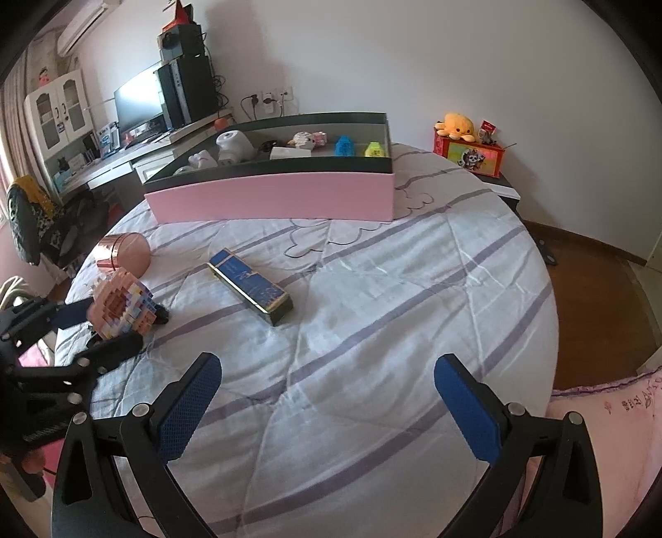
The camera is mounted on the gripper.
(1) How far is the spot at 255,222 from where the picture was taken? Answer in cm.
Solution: 22.7 cm
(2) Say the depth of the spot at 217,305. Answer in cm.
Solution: 16.2 cm
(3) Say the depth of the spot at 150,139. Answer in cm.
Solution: 83.1 cm
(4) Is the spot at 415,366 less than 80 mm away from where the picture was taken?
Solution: no
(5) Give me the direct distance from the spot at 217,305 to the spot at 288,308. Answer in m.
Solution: 0.052 m
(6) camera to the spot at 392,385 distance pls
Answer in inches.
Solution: 4.5 in
